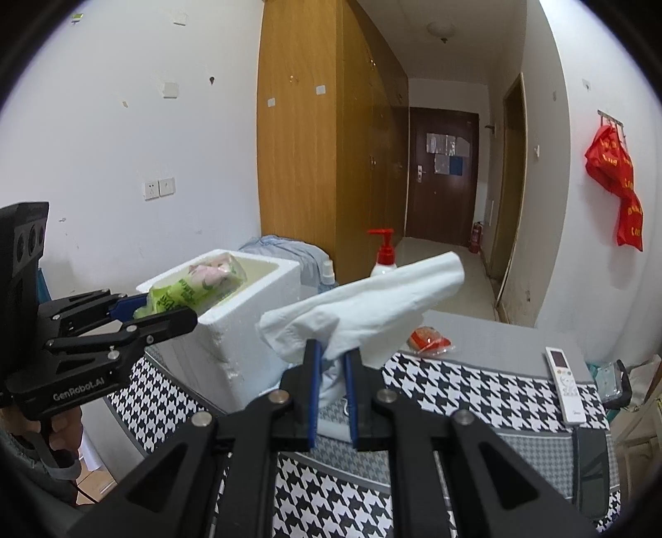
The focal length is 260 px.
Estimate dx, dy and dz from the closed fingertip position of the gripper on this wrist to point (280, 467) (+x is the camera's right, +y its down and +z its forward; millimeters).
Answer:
(-58, 174, 98)

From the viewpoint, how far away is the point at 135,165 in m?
0.81

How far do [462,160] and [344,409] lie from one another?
375.1 centimetres

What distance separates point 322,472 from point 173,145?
140.4cm

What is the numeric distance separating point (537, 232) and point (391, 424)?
5.617 feet

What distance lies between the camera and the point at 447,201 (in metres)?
3.31

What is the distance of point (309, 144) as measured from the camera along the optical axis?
1.35 metres

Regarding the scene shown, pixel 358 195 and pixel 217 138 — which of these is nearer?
pixel 217 138

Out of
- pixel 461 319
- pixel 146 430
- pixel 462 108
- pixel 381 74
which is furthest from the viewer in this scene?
pixel 462 108

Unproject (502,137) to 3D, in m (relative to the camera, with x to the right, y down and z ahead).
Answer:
(1.858, -1.565, 1.951)

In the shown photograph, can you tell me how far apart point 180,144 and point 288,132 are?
67.0 cm

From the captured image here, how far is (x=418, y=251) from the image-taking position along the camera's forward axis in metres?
3.19

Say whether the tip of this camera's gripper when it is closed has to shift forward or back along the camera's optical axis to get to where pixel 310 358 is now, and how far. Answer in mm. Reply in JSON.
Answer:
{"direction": "back", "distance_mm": 27}

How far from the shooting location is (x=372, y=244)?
2.28 meters

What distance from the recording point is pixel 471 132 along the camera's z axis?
2.73 metres

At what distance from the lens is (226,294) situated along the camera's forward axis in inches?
6.54

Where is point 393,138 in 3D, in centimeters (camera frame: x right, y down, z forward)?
(68.3, -157.5, 242.2)

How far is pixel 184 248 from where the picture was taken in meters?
1.20

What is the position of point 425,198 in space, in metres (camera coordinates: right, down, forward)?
(1.395, -1.234, 3.438)

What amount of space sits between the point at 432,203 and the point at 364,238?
199.9 cm

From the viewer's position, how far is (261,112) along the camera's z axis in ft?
4.50

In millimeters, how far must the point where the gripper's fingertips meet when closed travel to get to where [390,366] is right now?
286

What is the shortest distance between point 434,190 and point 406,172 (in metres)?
0.49

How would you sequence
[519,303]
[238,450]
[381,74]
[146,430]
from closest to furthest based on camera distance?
1. [238,450]
2. [146,430]
3. [519,303]
4. [381,74]

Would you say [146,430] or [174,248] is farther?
[174,248]

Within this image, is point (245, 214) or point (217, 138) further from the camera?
point (245, 214)

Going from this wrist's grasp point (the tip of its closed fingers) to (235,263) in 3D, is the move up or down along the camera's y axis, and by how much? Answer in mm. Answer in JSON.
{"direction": "up", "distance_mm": 49}
